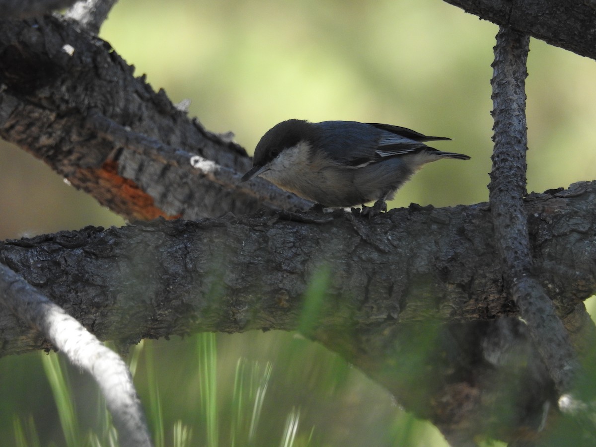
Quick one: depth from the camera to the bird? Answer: About 42.8cm.
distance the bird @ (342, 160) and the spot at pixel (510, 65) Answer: About 10.2cm.
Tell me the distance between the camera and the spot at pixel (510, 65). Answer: About 35.2cm.
